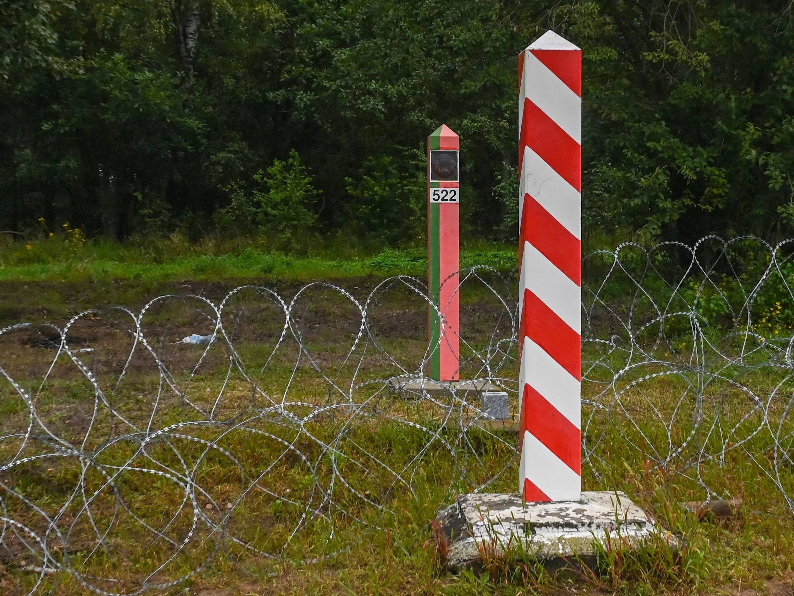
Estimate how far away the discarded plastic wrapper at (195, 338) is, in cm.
860.9
